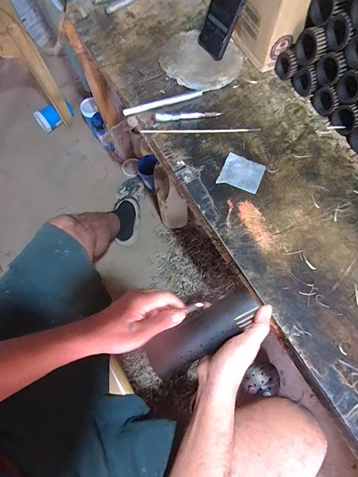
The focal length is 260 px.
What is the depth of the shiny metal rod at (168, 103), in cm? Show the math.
Edges: (122, 114), (203, 92)
Actual size ≈ 16.7 cm
Apparent size = √((203 − 122)² + (114 − 92)²) = 84 px
Depth = focal length × actual size ÷ apparent size = 260 × 16.7 ÷ 84 = 51.7 cm
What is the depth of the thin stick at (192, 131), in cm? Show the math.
Edges: (139, 132), (260, 130)
Actual size ≈ 23.1 cm
Apparent size = √((260 − 139)² + (132 − 130)²) = 121 px
Depth = focal length × actual size ÷ apparent size = 260 × 23.1 ÷ 121 = 49.6 cm
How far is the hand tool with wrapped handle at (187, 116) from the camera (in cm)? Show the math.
Edges: (153, 117), (222, 114)
Actual size ≈ 13.2 cm
Apparent size = √((222 − 153)² + (117 − 114)²) = 69 px
Depth = focal length × actual size ÷ apparent size = 260 × 13.2 ÷ 69 = 49.7 cm
